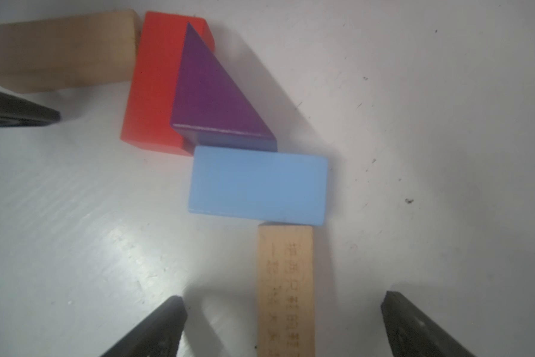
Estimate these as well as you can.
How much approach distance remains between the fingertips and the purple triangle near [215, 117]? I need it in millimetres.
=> approximately 20 millimetres
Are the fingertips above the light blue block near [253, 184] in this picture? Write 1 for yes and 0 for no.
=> 0
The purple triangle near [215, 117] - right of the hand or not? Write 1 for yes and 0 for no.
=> 0
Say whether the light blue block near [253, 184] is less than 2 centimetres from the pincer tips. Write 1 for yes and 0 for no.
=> 0
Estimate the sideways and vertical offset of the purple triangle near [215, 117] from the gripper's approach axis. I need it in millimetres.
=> 22 millimetres to the left, 74 millimetres up
